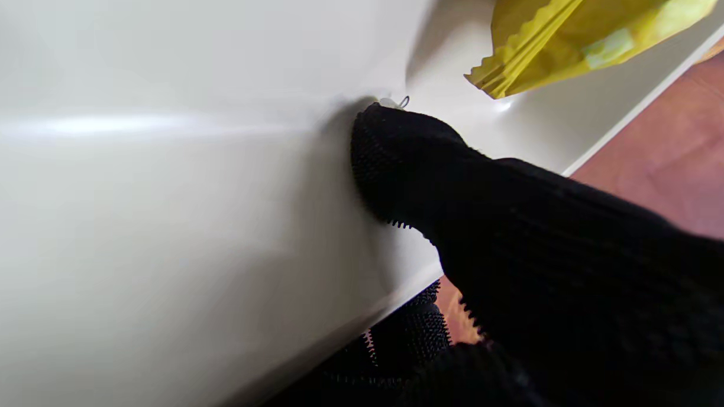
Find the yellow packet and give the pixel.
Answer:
(572, 39)

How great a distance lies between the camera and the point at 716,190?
558mm

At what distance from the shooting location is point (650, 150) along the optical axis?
1.945ft

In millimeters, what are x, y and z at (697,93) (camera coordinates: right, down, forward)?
(595, -196, 593)

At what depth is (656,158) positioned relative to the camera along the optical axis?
0.59m

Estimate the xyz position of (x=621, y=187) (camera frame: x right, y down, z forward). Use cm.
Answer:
(46.3, -2.8, 59.4)

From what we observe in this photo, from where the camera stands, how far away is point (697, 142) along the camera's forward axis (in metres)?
0.58

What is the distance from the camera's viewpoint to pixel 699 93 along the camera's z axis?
59.2 cm

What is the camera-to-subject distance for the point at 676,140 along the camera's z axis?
58.6 centimetres

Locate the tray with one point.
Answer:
(158,199)

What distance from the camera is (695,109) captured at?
588 mm

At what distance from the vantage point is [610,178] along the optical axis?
0.60 meters
